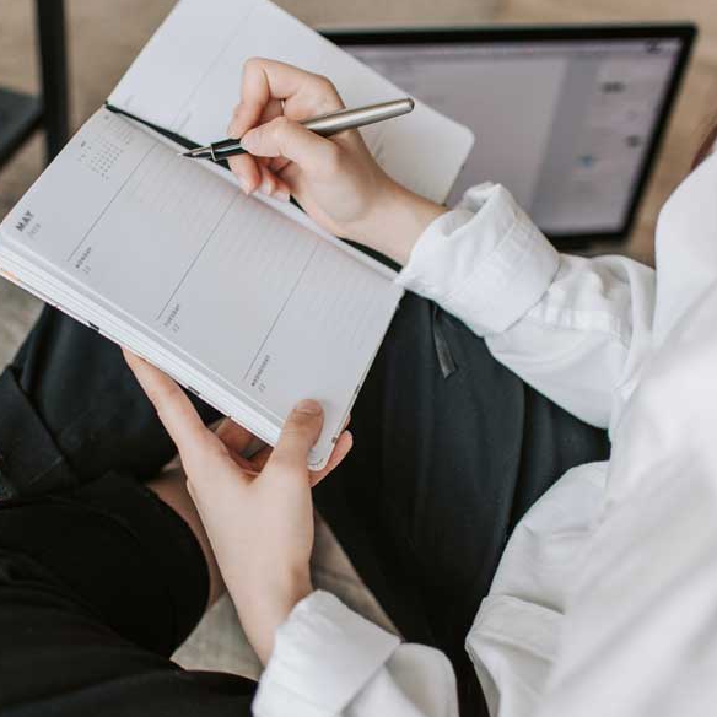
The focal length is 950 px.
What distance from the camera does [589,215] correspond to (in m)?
1.20

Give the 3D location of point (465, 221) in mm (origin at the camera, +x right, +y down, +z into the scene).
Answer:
(75, -96, 660)

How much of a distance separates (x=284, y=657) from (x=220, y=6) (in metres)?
0.47

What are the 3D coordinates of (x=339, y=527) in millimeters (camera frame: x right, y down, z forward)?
(-15, 130, 734)

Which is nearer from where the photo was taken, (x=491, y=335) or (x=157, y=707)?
(x=157, y=707)

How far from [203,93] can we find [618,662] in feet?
1.58

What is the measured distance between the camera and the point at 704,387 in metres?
0.38

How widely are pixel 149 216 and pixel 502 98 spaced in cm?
55

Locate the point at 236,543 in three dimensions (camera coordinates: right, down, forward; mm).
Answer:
(-71, 108, 555)

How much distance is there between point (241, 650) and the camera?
0.90 metres

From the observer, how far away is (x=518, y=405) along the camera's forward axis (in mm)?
657

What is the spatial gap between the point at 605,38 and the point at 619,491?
2.24 feet

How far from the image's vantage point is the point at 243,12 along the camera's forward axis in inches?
27.8

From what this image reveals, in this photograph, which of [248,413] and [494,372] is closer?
[248,413]

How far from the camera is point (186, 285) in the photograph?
584 millimetres

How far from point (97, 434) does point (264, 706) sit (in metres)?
0.27

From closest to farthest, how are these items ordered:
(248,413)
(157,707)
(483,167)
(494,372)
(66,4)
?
(157,707)
(248,413)
(494,372)
(483,167)
(66,4)

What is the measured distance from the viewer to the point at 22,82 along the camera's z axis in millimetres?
1252

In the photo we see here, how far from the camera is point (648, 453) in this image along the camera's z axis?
423 mm

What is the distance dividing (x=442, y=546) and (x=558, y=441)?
0.11m

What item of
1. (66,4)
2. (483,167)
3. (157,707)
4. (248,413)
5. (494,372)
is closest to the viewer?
(157,707)

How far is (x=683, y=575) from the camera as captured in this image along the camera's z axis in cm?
37

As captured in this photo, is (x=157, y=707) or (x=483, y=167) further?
(x=483, y=167)
